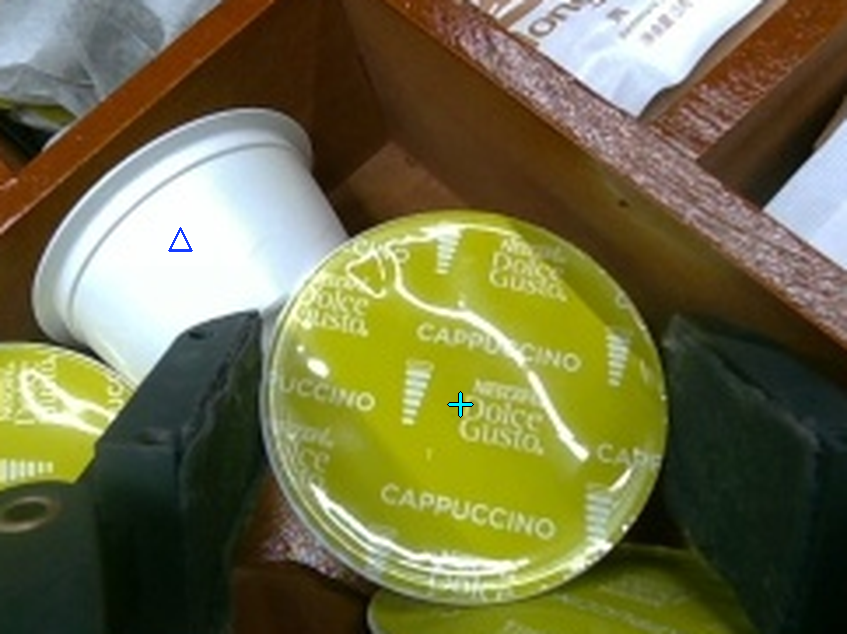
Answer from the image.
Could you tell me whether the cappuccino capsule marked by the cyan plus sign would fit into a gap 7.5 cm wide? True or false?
true
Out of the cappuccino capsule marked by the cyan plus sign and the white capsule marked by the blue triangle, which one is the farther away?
the white capsule
